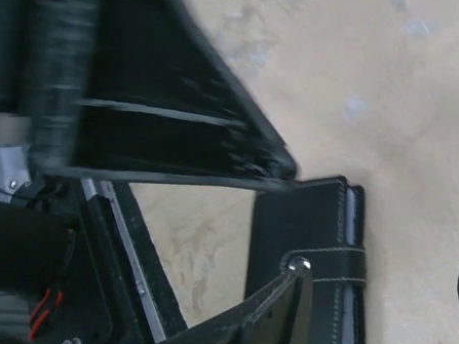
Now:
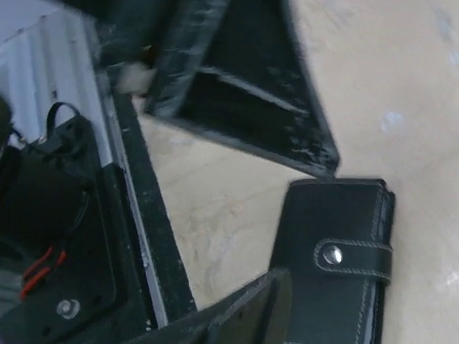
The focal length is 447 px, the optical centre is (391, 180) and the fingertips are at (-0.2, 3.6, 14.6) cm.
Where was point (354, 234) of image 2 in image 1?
[322, 239]
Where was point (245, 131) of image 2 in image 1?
[171, 161]
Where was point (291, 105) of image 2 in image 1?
[221, 118]
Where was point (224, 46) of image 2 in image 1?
[112, 68]
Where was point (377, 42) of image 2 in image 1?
[330, 24]
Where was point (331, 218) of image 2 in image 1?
[301, 222]
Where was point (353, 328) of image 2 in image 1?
[328, 339]
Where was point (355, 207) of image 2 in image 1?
[321, 210]
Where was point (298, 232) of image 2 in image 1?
[271, 242]
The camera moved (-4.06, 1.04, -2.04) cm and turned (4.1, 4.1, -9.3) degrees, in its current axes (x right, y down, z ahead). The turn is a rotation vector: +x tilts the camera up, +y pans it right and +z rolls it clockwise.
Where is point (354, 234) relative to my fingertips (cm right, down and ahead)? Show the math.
Same point in image 1: (322, 239)
Lens distortion: small
With the camera's turn undone = (322, 239) rotated by (-4.1, -4.1, 9.3) degrees = (276, 258)
Disparity in x = 276 - 354 = -78 px
Pixels from centre = 276 - 391 = -115 px
Depth = (focal length * move right - pixels from centre * move ahead) / disparity = (447 * (-4.06) - (-115) * (-2.04)) / (-78) = (-1814.82 - 234.6) / (-78) = -2049.42 / (-78) = 26.3 cm
Right of the camera = (x - centre x) * depth / focal length = (354 - 391) * 26.3 / 447 = -2.2 cm
Down from the camera = (y - centre y) * depth / focal length = (234 - 180) * 26.3 / 447 = 3.2 cm
Offset = (right, down, depth) - fingertips = (-2.2, 3.2, 26.3) - (-0.2, 3.6, 14.6) = (-2.0, -0.4, 11.7) cm
Would closing now pinch that exact spot? no
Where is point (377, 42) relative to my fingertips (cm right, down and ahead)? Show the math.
Same point in image 1: (330, 24)
Lens distortion: small
With the camera's turn undone = (330, 24) rotated by (-4.1, -4.1, 9.3) degrees = (322, 47)
Disparity in x = 322 - 377 = -55 px
Pixels from centre = 322 - 391 = -69 px
Depth = (focal length * move right - pixels from centre * move ahead) / disparity = (447 * (-4.06) - (-69) * (-2.04)) / (-55) = (-1814.82 - 140.76) / (-55) = -1955.58 / (-55) = 35.6 cm
Right of the camera = (x - centre x) * depth / focal length = (377 - 391) * 35.6 / 447 = -1.1 cm
Down from the camera = (y - centre y) * depth / focal length = (42 - 180) * 35.6 / 447 = -11.0 cm
Offset = (right, down, depth) - fingertips = (-1.1, -11.0, 35.6) - (-0.2, 3.6, 14.6) = (-0.9, -14.6, 21.0) cm
Would closing now pinch that exact spot? no
